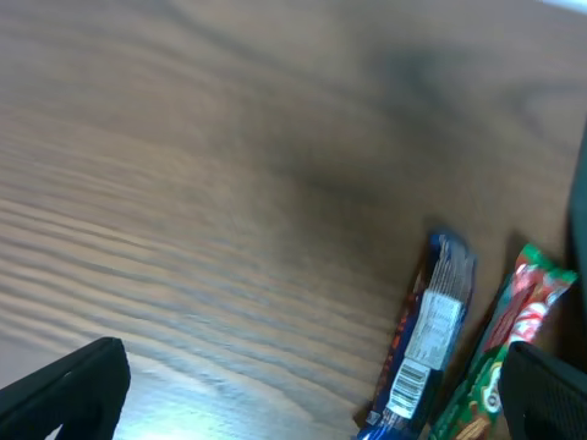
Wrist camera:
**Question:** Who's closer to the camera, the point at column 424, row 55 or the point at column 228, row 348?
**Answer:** The point at column 228, row 348.

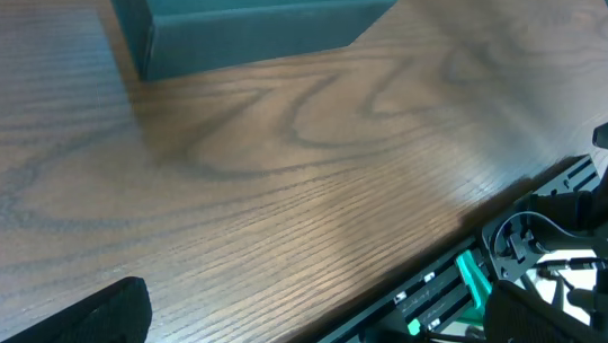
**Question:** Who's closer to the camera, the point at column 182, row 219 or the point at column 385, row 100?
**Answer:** The point at column 182, row 219.

